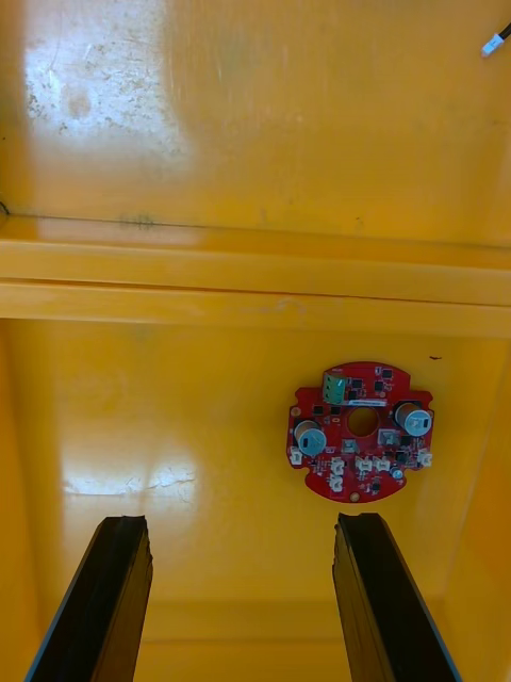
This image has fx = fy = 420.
<question>How far into the scene is the surface at x=433, y=81, counting from the camera? Measure in cm. Digits only.</question>
<answer>20.7</answer>
<question>Let me know the depth of the surface at x=192, y=476. Measure in cm. Digits only.</question>
<answer>27.0</answer>
<question>Tell me if the surface at x=390, y=191 is nearer to the camera than 30 cm. Answer yes or no.</question>
<answer>yes</answer>
<question>How far do you reckon the surface at x=306, y=111 is from the surface at x=192, y=476? Measure in cm. Digits only.</question>
<answer>22.3</answer>
<question>Distance of the surface at x=260, y=674 from the lens? Measure in cm. Digits only.</question>
<answer>30.8</answer>
<question>please estimate depth for the surface at x=69, y=413
Measure in cm. Digits only.</question>
<answer>25.4</answer>
